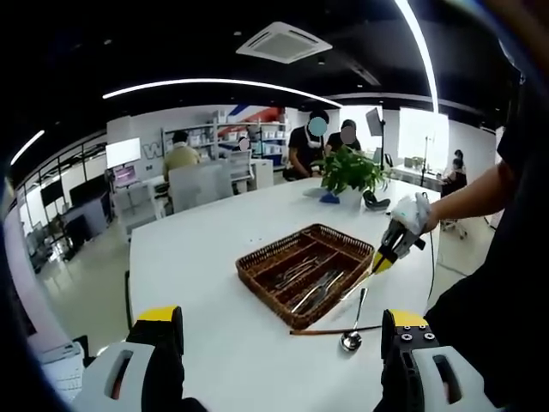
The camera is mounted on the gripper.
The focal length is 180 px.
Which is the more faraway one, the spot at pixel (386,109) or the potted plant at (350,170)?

spot at pixel (386,109)

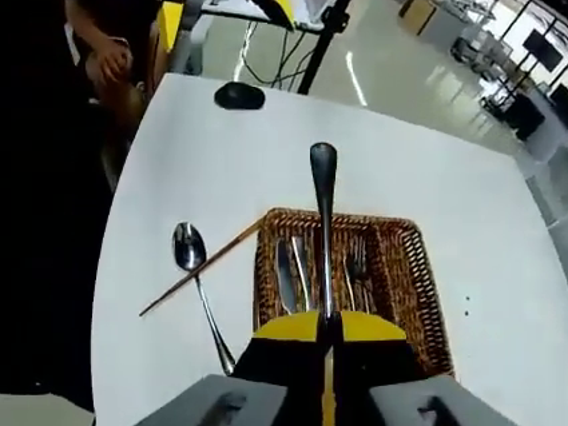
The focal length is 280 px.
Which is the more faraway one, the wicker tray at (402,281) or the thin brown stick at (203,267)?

wicker tray

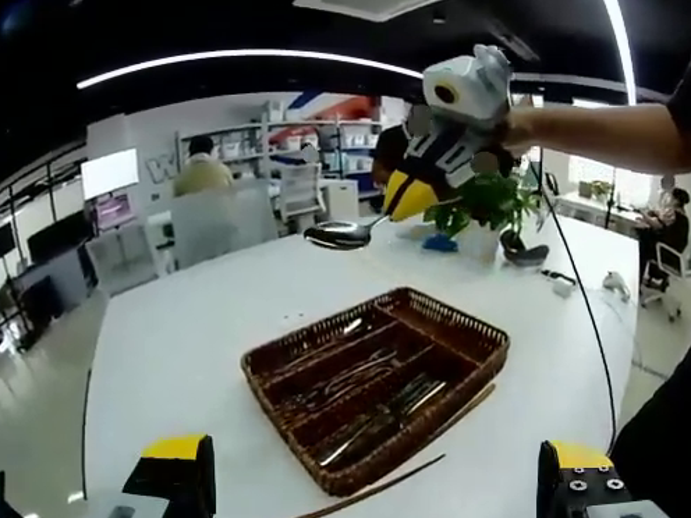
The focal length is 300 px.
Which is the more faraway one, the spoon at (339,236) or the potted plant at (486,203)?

potted plant

